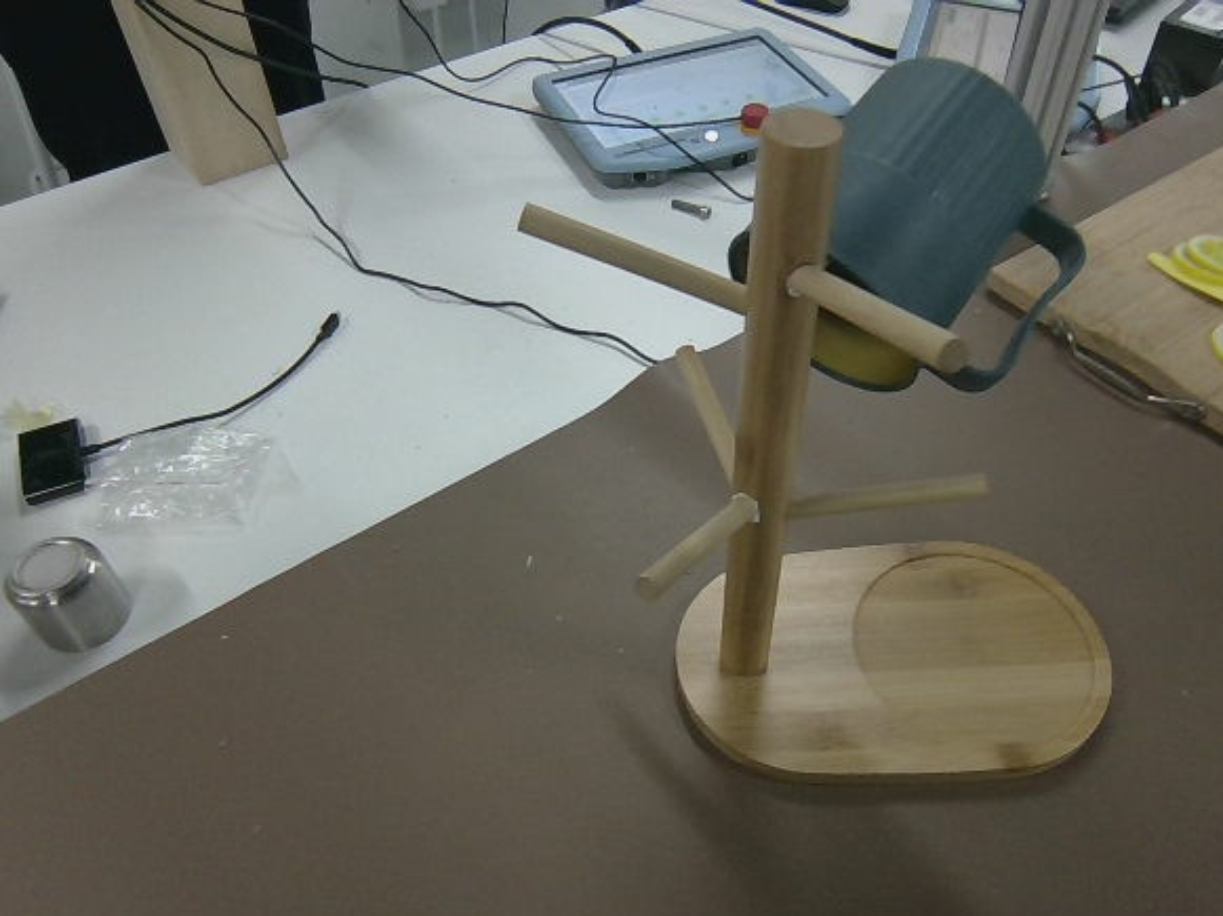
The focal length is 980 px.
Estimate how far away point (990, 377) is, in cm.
35.8
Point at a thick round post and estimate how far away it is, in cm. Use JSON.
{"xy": [803, 137], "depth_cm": 27.8}
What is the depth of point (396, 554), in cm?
54.3
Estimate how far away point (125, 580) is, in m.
0.664
